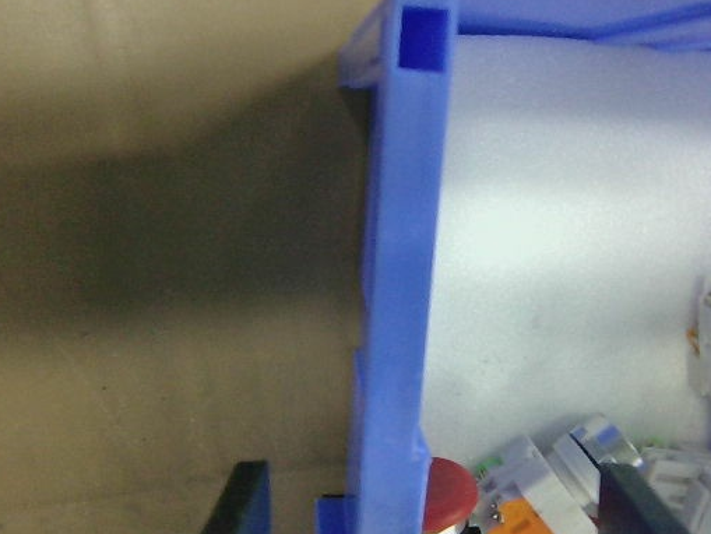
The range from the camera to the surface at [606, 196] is 27cm.
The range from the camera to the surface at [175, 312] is 27cm.
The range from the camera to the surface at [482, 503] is 28cm.
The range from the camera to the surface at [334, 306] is 27cm.
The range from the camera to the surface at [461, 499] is 25cm.
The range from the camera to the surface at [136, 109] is 25cm.
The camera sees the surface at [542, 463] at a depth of 27cm.
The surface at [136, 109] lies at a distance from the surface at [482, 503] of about 21cm.
